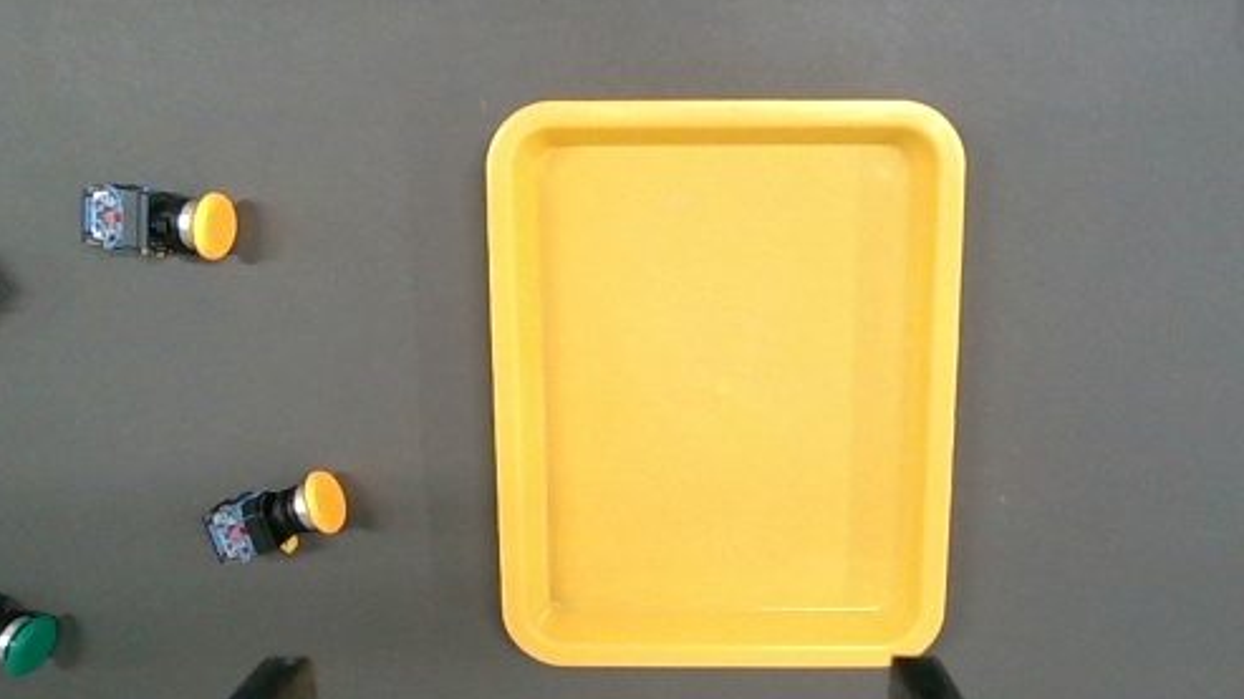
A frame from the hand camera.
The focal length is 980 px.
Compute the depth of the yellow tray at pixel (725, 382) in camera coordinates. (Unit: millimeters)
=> 587 millimeters
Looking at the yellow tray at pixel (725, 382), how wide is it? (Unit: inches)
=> 10 inches
